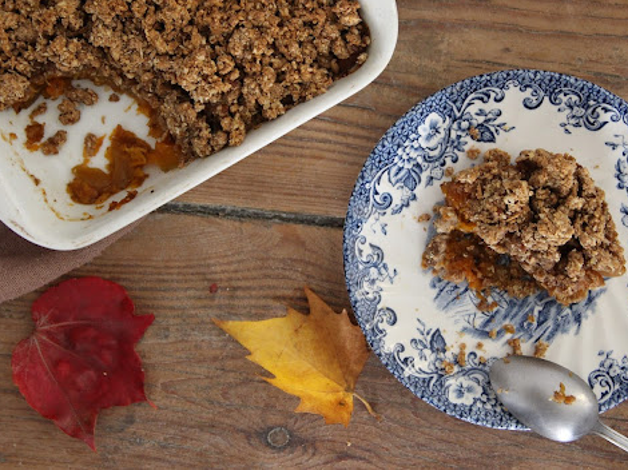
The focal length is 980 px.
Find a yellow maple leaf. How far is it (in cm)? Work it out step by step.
Position in the image: (309, 357)
Opposite edges: (214, 319), (372, 411)
Apparent size = √((372 - 214)² + (411 - 319)²) = 183 px
Actual size ≈ 9.7 cm
Distance = focal length × actual size / apparent size = 980 × 9.7 / 183 = 51.9 cm
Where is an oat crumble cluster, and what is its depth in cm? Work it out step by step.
Position in the image: (524, 227)
Opposite edges: (436, 219), (615, 235)
Apparent size = √((615 - 436)² + (235 - 219)²) = 180 px
Actual size ≈ 8.9 cm
Distance = focal length × actual size / apparent size = 980 × 8.9 / 180 = 48.5 cm
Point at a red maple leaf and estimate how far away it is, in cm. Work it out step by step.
Position in the image: (82, 354)
Opposite edges: (63, 430), (100, 278)
Apparent size = √((100 - 63)² + (430 - 278)²) = 156 px
Actual size ≈ 8.3 cm
Distance = focal length × actual size / apparent size = 980 × 8.3 / 156 = 52.1 cm
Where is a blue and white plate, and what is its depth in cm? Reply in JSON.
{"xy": [449, 311], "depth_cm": 50.5}
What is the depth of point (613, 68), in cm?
52.1
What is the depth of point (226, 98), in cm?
44.9
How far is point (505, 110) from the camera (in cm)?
50.0
